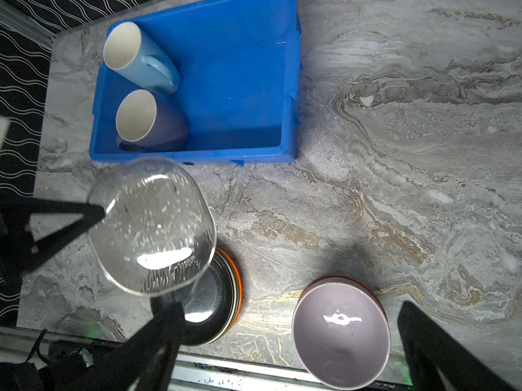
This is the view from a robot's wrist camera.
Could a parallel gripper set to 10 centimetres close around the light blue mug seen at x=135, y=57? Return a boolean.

true

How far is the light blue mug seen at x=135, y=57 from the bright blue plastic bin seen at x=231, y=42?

16.5 centimetres

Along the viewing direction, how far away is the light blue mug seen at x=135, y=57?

36.1 centimetres

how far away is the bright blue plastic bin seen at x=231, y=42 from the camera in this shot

42.0 centimetres

